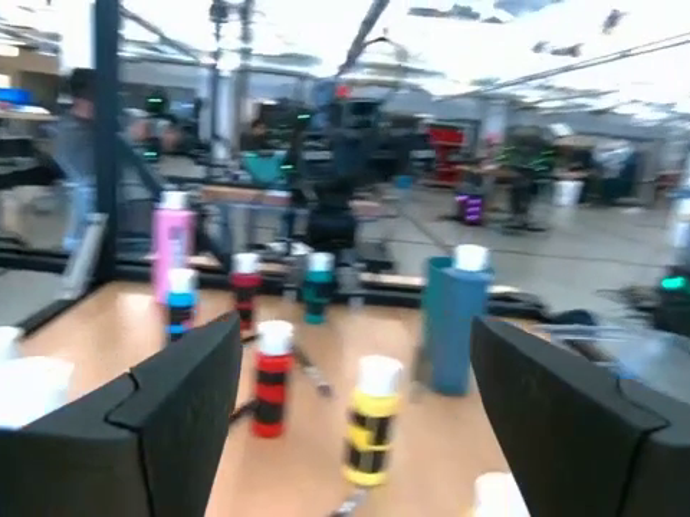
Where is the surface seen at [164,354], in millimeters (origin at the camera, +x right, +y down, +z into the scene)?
(-31, 17, 80)

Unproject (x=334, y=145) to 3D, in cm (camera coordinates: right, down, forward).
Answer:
(-1.4, -14.3, 58.9)

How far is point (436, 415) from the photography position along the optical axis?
0.477 m

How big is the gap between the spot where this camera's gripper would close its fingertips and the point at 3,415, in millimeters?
145

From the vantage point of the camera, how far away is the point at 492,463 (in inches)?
16.36

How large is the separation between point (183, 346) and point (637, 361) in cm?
52.5

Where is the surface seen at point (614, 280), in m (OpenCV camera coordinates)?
(2.512, 0.208, 4.493)

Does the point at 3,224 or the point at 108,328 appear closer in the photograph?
the point at 108,328

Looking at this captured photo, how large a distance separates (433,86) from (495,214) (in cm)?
160.2

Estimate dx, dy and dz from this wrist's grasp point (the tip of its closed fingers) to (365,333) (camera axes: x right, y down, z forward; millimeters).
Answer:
(24, 88, 550)

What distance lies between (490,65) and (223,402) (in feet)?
17.875

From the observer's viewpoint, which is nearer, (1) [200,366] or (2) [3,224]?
(1) [200,366]

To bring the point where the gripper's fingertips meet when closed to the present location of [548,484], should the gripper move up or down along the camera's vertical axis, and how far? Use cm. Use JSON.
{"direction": "down", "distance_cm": 2.0}

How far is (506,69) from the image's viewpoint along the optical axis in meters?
4.909

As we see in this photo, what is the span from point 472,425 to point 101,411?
46.1cm

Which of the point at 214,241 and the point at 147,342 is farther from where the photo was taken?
the point at 214,241

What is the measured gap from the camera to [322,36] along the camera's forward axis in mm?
4403

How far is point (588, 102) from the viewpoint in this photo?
4.916m

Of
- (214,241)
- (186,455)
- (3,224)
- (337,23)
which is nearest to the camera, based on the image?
(186,455)

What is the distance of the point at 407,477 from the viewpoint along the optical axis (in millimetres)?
382

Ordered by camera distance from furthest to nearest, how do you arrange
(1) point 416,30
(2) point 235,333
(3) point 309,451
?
(1) point 416,30
(3) point 309,451
(2) point 235,333

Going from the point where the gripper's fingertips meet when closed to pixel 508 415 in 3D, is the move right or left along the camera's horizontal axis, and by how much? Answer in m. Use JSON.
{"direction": "right", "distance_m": 0.027}

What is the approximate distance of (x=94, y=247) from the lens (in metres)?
0.696

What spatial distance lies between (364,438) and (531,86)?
533.9 cm

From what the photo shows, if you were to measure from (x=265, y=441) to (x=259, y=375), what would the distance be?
5.9cm

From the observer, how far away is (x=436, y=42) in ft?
15.789

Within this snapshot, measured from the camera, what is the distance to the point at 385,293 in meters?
0.785
